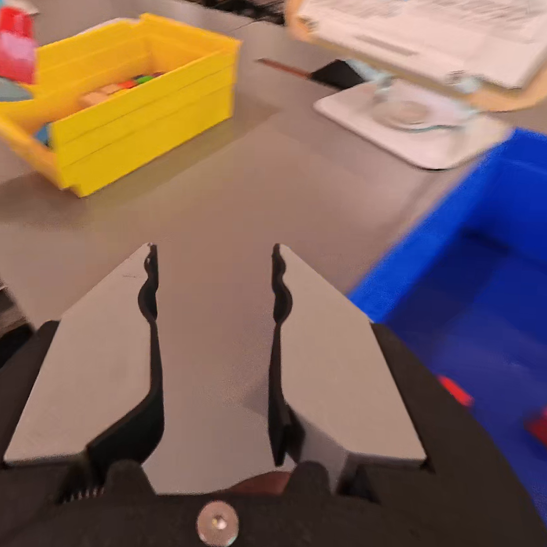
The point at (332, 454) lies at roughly 7 cm from the camera.
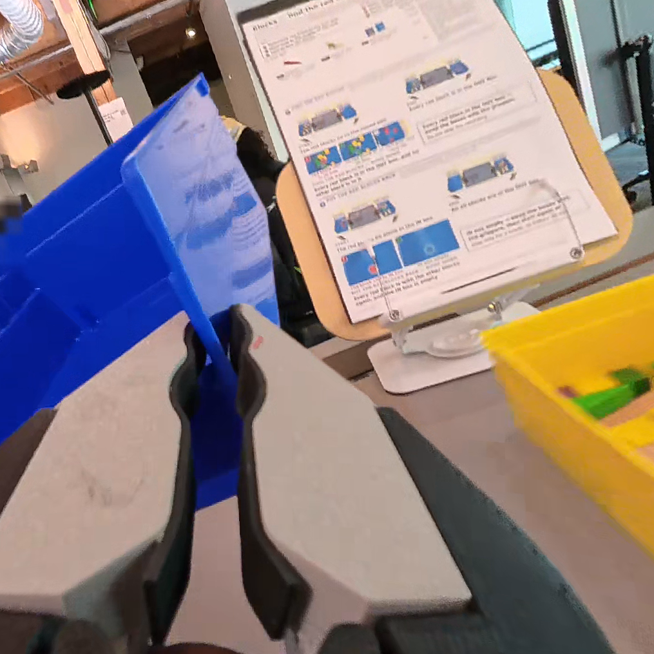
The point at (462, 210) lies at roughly 63 cm from the camera.
